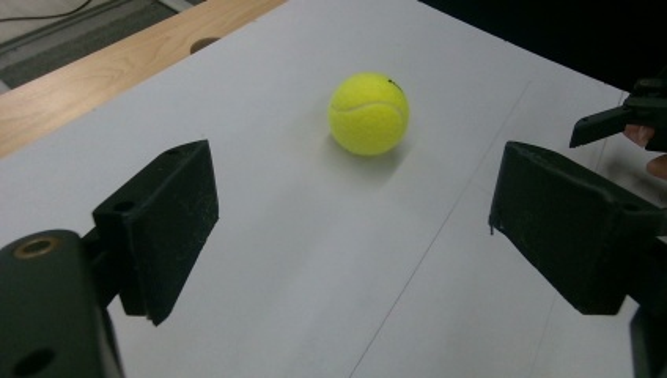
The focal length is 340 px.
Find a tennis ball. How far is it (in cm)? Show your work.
Pixel: (368, 109)
Edges: (368, 73), (368, 155)
Apparent size = 155 − 73 = 82 px
True size ≈ 6.3 cm
Depth = focal length × true size / apparent size = 340 × 6.3 / 82 = 26.1 cm
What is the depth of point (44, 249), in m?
0.063
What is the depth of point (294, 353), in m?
0.206
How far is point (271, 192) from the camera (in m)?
0.269
